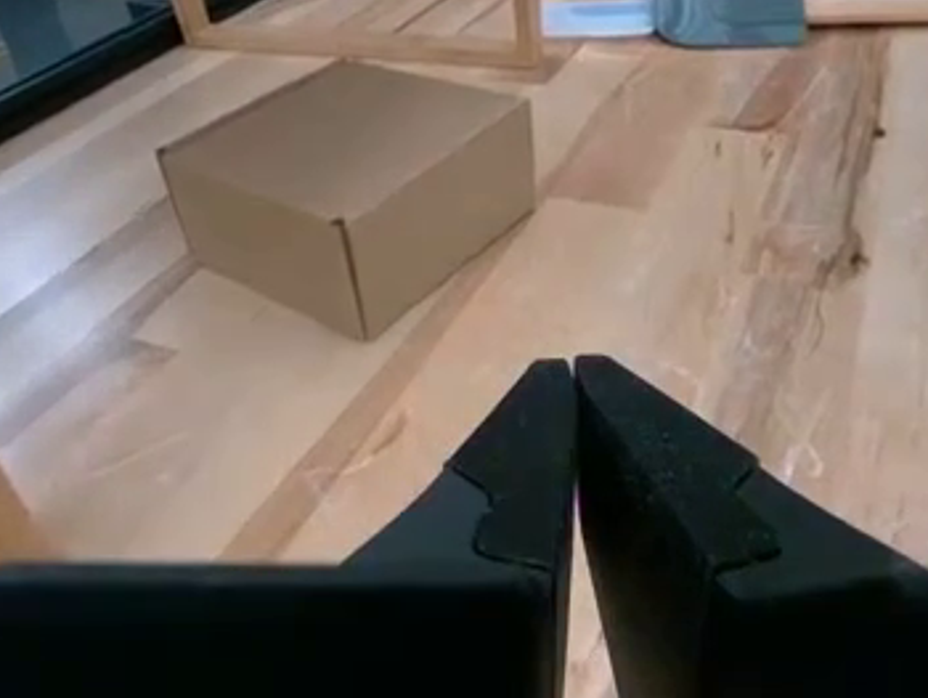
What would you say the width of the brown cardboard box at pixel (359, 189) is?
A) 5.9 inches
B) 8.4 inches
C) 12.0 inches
A
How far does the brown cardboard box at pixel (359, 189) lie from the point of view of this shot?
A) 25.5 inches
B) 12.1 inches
B
